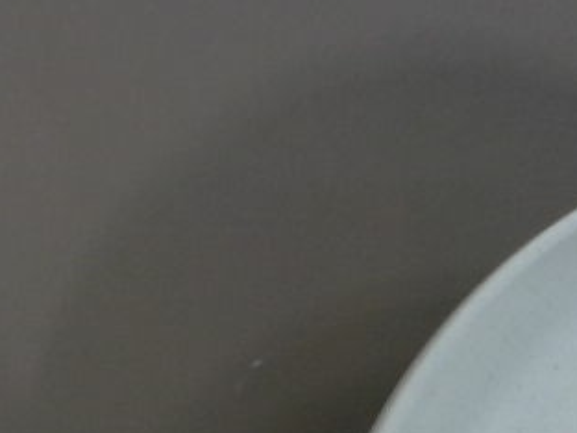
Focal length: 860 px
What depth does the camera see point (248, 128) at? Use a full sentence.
The depth at point (248, 128) is 19.3 centimeters.

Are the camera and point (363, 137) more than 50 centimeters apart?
no

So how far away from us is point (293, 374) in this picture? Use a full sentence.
Point (293, 374) is at a depth of 19.8 centimeters.

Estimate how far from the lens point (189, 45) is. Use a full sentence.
From the viewpoint of this photo, point (189, 45) is 18.8 centimeters away.

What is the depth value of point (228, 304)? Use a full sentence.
Measured from the camera, point (228, 304) is 19.3 centimeters away.

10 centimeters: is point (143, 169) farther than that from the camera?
yes

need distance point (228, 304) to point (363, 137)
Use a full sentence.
The distance of point (228, 304) from point (363, 137) is about 5.0 centimeters.

